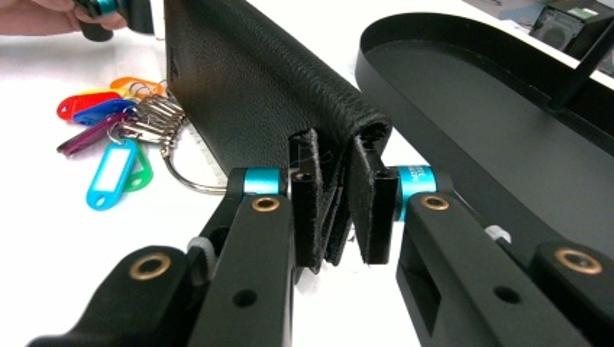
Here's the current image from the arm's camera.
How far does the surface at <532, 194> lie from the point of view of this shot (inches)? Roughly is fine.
about 8 inches
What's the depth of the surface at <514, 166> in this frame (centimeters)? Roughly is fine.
about 22 centimeters
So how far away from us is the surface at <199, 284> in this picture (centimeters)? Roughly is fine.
about 6 centimeters
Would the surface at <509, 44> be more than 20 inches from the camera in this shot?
no
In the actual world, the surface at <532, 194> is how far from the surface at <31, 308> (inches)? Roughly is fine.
about 11 inches
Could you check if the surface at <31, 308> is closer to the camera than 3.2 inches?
no
